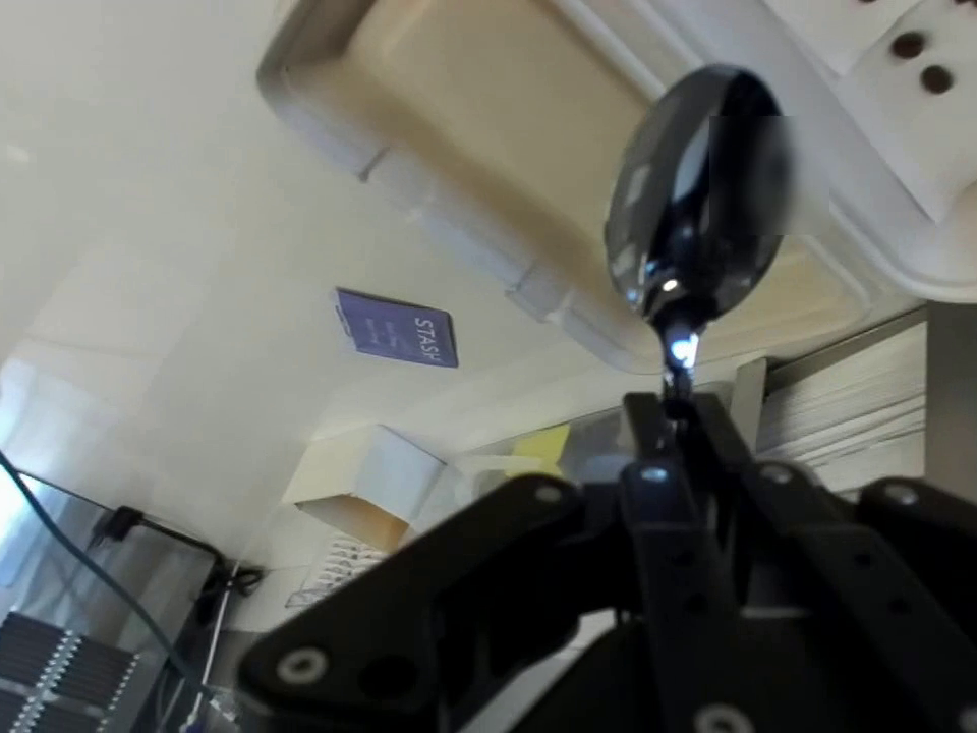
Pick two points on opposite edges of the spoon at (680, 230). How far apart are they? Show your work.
Actual span ~ 3.8 cm
Endpoints: (609, 209), (773, 258)
Span in the image = sqrt((773 - 609)**2 + (258 - 209)**2) = 171 px
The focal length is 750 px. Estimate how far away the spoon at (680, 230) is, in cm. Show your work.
Depth = focal length * actual span / span in the image = 750 * 3.8 / 171 = 16.7 cm
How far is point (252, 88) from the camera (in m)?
0.33
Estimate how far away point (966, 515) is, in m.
0.12
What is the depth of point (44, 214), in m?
0.48
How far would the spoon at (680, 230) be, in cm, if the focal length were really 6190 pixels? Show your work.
Depth = focal length * actual span / span in the image = 6190 * 3.8 / 171 = 137.6 cm
